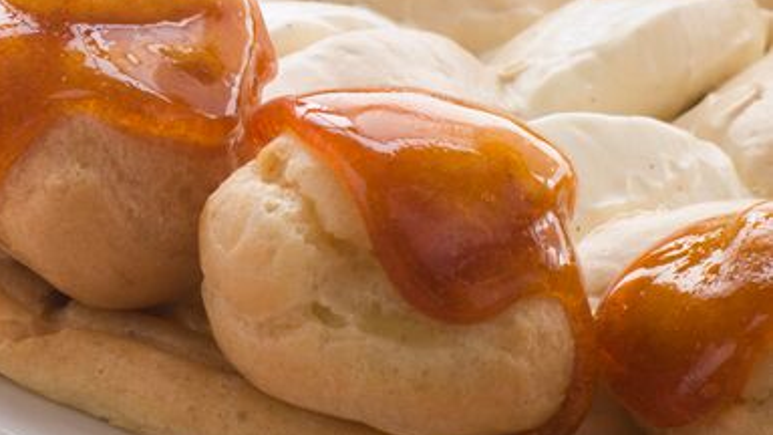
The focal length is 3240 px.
How much is the width of the cream puff @ x=403, y=270 in millimetres? Format: JSON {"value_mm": 46}
Compute the depth of the cream puff @ x=403, y=270 in camera coordinates. I need it in millimetres. Format: JSON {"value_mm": 360}
